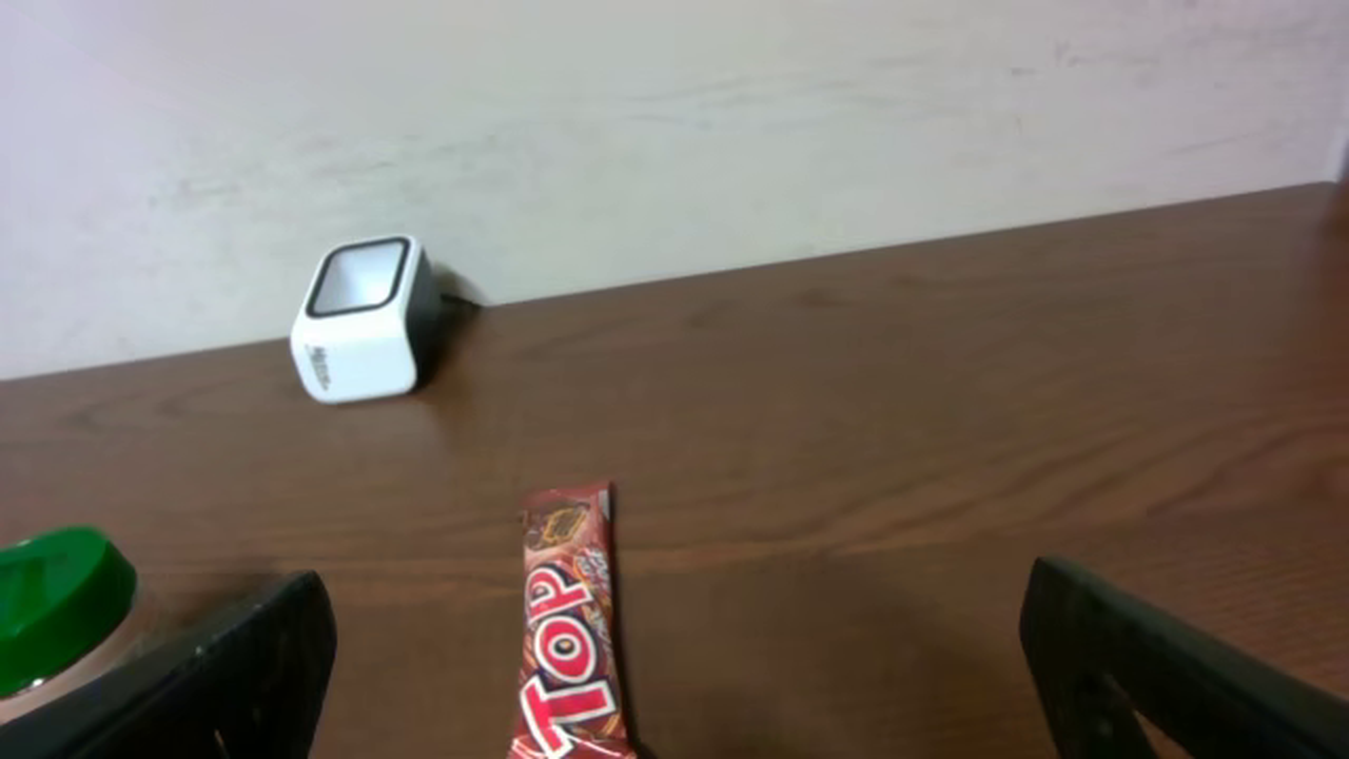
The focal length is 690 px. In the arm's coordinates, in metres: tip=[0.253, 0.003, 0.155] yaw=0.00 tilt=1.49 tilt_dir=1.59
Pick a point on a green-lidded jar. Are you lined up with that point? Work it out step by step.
Green-lidded jar: pixel (76, 610)
Where the gripper would land if lowered vertically: below the picture
Offset right in the picture ≈ -0.231 m
Offset up in the picture ≈ 0.104 m
Picture right, in the arm's axes = (cos(yaw), sin(yaw)) = (cos(0.00), sin(0.00)) = (1.000, 0.000)
Picture up, in the arm's axes = (-sin(yaw), cos(yaw)) = (0.000, 1.000)
Move = offset right * picture right + offset up * picture up = -0.231 * (1.000, 0.000) + 0.104 * (0.000, 1.000) = (-0.231, 0.104) m
New position = tip + move = (0.253, 0.003) + (-0.231, 0.104) = (0.022, 0.107) m
Length of the move = sqrt((-0.231)^2 + 0.104^2) = 0.253 m
Lined up (within 0.02 m)? 0.253 >= 0.02, so no
